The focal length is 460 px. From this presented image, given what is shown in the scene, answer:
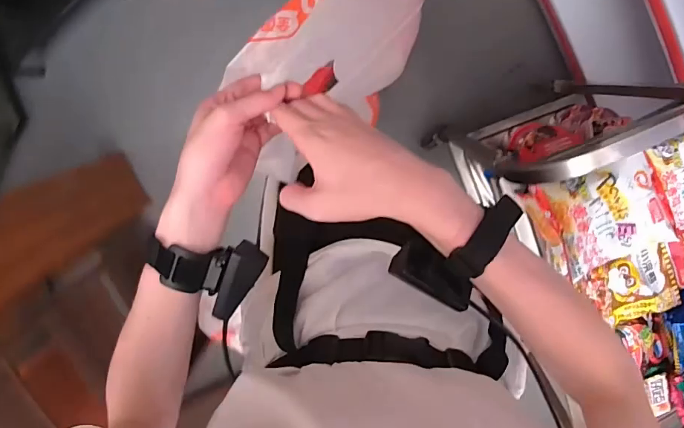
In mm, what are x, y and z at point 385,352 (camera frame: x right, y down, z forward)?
(36, 120, 382)

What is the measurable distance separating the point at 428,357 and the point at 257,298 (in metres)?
0.200

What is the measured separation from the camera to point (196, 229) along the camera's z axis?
0.361 metres

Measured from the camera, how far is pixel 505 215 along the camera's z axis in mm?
338

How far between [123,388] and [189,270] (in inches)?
4.80

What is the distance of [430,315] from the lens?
418 millimetres

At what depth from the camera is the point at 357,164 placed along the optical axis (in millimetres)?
331

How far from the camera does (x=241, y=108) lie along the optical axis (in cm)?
35.8

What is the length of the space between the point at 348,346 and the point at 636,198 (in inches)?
16.52

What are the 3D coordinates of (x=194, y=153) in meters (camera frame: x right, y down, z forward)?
(-0.117, -0.047, 0.346)

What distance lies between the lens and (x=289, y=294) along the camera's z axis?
44.5cm

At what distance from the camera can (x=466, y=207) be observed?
1.064 feet

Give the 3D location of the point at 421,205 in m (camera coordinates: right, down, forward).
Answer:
(0.056, -0.006, 0.322)

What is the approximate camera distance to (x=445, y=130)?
1216mm

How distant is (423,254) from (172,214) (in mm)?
204

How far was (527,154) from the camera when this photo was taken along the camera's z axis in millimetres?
905
